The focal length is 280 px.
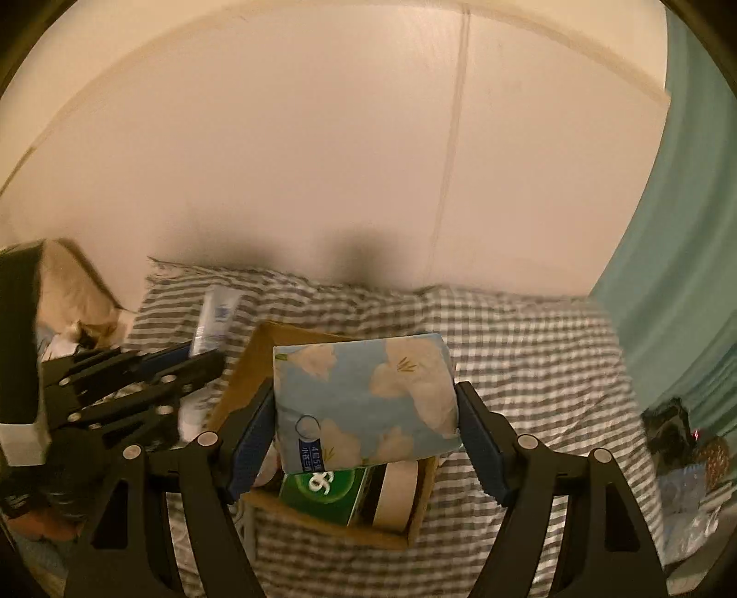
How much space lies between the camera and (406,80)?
22.5cm

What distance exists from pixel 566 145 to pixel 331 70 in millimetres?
268

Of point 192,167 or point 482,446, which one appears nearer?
point 482,446

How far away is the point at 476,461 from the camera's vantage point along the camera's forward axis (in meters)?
0.08

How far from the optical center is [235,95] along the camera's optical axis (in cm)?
22.7

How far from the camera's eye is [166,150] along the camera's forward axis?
26.8cm

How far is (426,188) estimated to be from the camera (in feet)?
1.07

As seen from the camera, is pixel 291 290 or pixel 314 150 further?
pixel 291 290

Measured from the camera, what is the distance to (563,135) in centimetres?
21.2

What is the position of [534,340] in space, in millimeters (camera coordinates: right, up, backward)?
(244, -49, -358)

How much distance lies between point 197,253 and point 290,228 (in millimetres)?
191

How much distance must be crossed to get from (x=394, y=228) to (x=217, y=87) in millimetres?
299

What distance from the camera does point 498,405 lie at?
1.055ft

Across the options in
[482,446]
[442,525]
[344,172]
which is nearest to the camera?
[482,446]

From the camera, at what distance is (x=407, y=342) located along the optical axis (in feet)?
0.38

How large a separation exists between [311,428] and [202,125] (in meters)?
0.35

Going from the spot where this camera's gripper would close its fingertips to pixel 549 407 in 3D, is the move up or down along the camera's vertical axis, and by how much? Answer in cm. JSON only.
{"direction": "down", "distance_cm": 9.9}

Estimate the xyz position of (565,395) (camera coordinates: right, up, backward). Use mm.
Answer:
(273, -123, -304)

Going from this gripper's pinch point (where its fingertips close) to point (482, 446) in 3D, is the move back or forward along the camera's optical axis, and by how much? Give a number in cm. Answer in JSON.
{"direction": "back", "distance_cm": 4.7}

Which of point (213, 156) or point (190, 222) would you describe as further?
point (190, 222)

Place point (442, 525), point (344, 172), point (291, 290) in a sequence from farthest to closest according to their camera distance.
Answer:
1. point (291, 290)
2. point (344, 172)
3. point (442, 525)

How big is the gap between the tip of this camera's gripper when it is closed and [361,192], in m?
0.27

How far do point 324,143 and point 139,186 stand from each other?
12.12 inches

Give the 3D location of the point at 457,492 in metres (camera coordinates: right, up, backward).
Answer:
(0.106, -0.216, -0.263)

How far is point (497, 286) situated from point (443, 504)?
1.049 ft

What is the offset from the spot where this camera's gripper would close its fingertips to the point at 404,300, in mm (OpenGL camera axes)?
(55, 45, -285)

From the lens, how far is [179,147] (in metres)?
0.27
